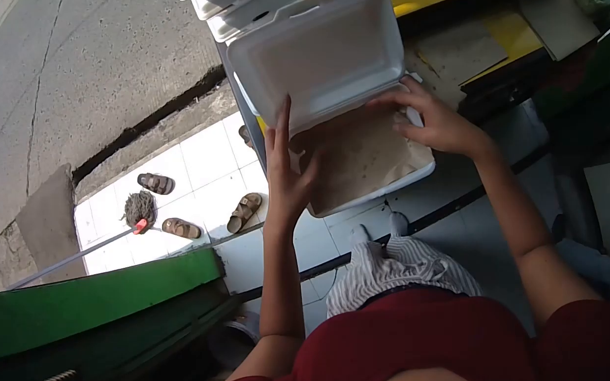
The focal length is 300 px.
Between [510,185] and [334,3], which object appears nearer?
[334,3]

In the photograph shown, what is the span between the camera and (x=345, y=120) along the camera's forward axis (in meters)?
0.39

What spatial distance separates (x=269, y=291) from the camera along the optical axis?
0.41 metres

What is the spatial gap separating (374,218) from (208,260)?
0.82 metres

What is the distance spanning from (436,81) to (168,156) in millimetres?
1574

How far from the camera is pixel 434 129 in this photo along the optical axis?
335mm

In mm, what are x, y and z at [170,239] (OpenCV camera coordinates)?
(-771, 299, 1613)

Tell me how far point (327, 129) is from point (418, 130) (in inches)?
4.71

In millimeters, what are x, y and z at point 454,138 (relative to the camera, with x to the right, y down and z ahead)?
(176, -57, 321)

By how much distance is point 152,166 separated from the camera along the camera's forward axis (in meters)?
1.69

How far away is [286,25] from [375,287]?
0.41m

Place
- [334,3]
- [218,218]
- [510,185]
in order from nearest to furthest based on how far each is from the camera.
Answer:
[334,3] → [510,185] → [218,218]

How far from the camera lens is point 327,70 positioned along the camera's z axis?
13.49 inches

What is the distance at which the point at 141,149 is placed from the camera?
5.724ft

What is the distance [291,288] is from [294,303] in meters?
0.03

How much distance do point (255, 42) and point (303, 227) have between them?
121.4 cm

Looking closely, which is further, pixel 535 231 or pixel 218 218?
pixel 218 218

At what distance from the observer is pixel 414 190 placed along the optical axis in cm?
137.7

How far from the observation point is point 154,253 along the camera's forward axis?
1648mm

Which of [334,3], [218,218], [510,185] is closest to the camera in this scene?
[334,3]

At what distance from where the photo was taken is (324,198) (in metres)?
0.40

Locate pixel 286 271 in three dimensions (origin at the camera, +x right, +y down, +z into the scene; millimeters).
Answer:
(-25, 110, 399)
